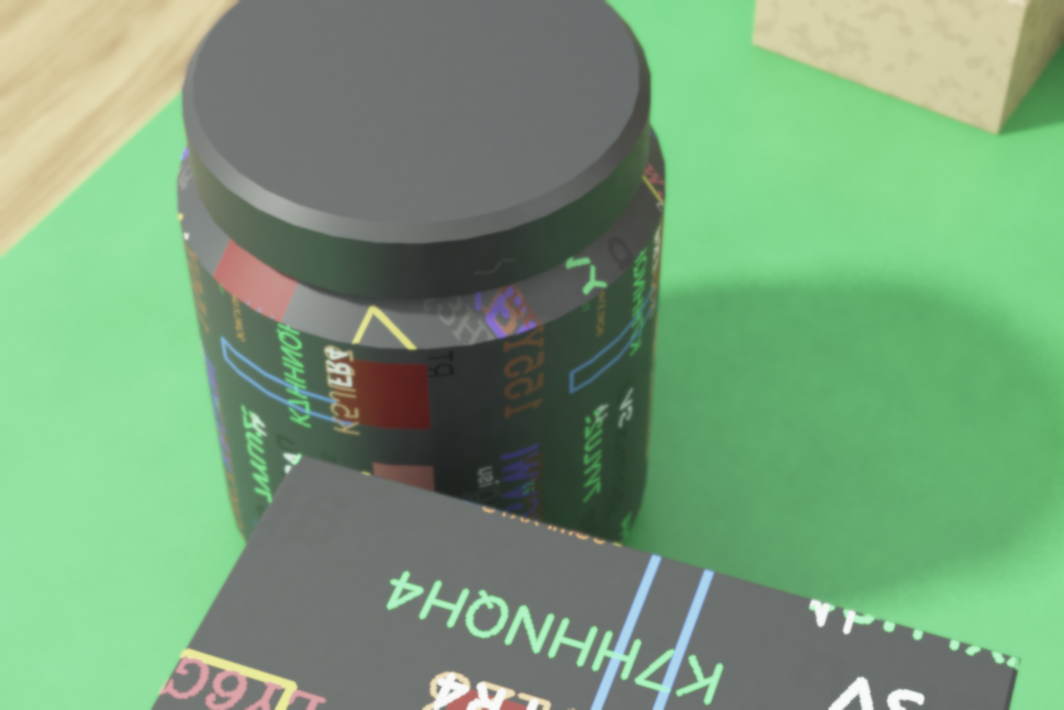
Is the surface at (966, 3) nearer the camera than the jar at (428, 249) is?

no

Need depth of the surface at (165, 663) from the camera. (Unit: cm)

33.8 cm

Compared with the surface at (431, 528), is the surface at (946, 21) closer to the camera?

no

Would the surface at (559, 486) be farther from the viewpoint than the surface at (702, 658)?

yes

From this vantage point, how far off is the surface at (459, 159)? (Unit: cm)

28.1 cm

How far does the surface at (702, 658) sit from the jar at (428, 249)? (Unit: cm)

6.7 cm

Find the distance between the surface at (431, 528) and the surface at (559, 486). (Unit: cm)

4.6 cm

